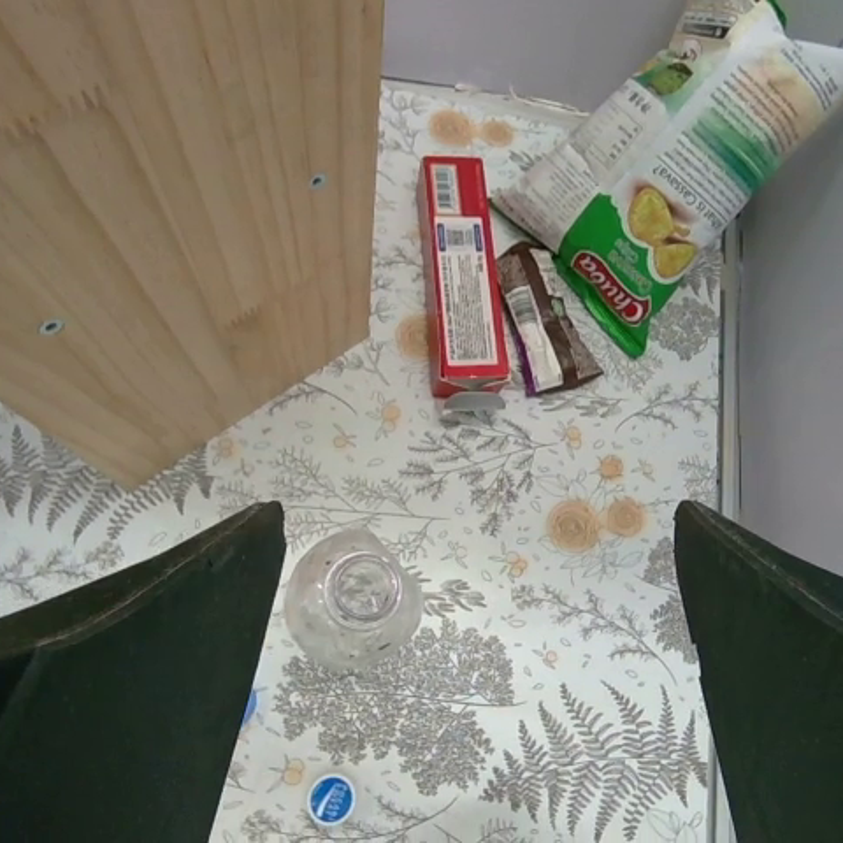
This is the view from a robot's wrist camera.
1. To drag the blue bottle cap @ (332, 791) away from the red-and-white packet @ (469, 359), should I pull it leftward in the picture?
yes
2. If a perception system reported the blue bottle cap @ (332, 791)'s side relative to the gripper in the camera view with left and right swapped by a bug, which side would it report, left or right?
right
